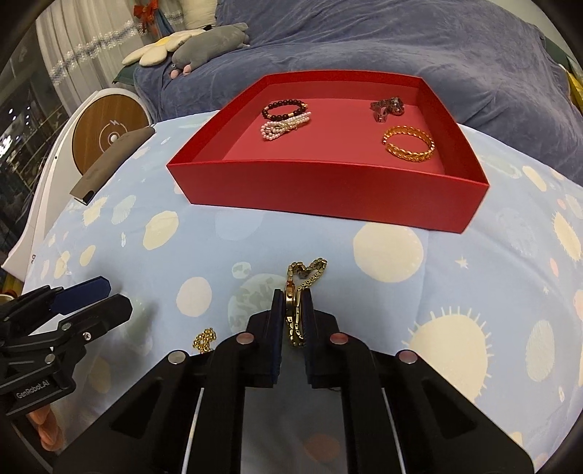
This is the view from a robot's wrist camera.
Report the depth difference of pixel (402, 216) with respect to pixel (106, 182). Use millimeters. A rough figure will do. -160
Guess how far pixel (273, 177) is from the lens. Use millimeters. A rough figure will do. 145
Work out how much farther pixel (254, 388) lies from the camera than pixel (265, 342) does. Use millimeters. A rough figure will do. 25
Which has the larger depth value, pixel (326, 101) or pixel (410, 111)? pixel (326, 101)
